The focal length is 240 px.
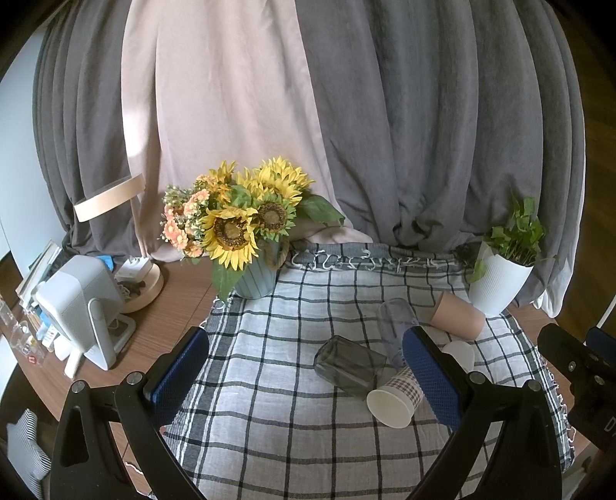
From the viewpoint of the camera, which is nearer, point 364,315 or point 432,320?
point 432,320

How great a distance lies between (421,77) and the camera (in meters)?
0.318

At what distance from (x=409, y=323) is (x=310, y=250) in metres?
0.287

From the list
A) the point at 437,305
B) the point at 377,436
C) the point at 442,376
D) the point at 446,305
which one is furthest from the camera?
the point at 437,305

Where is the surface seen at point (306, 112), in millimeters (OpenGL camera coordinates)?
(3, 326, -446)

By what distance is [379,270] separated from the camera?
549 millimetres

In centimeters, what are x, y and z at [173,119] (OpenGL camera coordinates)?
(-28.0, 30.1, -37.7)

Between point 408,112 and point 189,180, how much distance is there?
1.559ft

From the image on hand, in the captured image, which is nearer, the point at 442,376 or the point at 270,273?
the point at 442,376

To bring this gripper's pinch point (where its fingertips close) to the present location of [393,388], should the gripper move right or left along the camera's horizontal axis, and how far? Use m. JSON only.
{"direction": "right", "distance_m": 0.112}

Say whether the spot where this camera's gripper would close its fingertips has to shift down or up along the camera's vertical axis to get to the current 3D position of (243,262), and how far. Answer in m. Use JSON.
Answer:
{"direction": "up", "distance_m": 0.032}

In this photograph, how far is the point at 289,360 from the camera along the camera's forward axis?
361mm

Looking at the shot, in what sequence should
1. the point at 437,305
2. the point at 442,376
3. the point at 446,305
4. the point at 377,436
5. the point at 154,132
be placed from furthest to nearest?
1. the point at 154,132
2. the point at 437,305
3. the point at 446,305
4. the point at 377,436
5. the point at 442,376

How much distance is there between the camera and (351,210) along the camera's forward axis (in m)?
0.592

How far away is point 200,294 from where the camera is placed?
1.643 feet

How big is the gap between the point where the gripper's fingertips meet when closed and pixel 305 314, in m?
0.327

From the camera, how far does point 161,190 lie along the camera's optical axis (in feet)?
1.823

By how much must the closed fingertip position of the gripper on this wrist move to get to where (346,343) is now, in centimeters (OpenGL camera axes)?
(6.1, -8.7, -19.9)

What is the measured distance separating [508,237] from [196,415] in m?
0.597

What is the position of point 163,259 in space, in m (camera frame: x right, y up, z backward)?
(-0.417, 0.004, -0.609)

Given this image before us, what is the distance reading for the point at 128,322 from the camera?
0.402m

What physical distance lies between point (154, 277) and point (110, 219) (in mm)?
324

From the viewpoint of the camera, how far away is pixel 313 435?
25.5 cm

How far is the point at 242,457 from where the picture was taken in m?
0.225

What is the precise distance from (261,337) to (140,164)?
524 mm

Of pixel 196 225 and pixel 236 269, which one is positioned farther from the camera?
pixel 236 269

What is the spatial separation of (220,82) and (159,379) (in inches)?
20.15
